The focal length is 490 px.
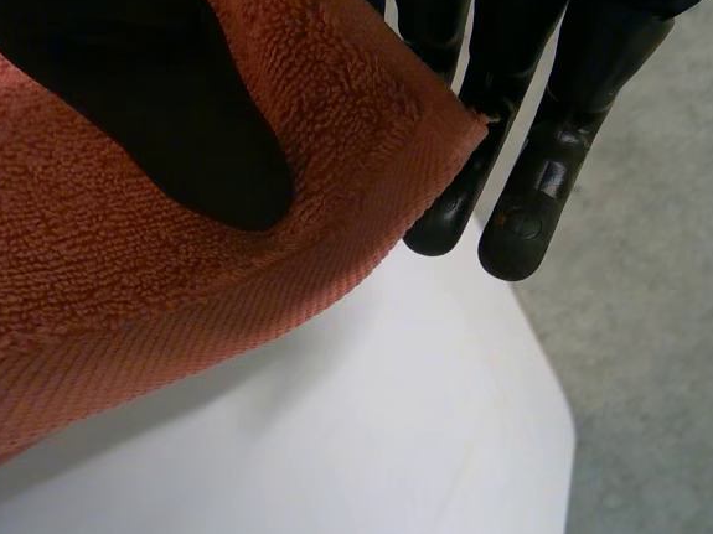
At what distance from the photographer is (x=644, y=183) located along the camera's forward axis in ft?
1.556

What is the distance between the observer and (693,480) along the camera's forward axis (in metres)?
0.515

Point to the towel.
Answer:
(79, 295)

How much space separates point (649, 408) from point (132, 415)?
1.774ft

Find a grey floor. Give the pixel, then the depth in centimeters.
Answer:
(675, 345), 49.4 centimeters

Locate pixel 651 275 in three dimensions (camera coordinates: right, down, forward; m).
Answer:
(0.299, 0.009, 0.489)

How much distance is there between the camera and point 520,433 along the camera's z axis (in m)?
0.410

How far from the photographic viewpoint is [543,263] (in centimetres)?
53.7

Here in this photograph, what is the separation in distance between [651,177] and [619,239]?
67 mm

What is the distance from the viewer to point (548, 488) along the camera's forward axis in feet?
1.374

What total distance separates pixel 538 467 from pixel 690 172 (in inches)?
12.11

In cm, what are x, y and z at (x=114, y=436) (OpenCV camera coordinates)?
(-7.6, 5.3, 15.2)

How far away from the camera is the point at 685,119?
445 mm

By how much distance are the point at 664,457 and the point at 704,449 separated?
40 millimetres

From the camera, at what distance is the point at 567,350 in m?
0.546

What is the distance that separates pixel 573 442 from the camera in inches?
20.75
